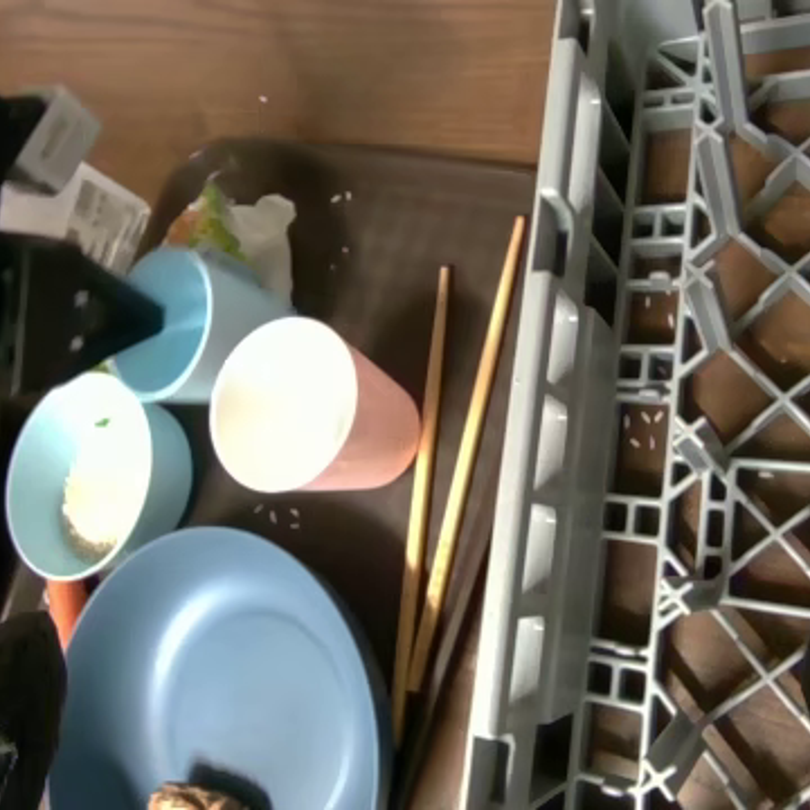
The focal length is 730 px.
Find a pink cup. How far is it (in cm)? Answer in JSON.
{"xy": [313, 415], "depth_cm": 31.1}
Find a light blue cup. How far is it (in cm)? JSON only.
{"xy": [212, 300], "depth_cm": 34.2}
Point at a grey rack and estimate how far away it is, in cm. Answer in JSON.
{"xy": [624, 259], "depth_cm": 33.3}
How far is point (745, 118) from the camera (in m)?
0.318
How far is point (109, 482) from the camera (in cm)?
45.9
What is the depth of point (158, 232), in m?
0.496
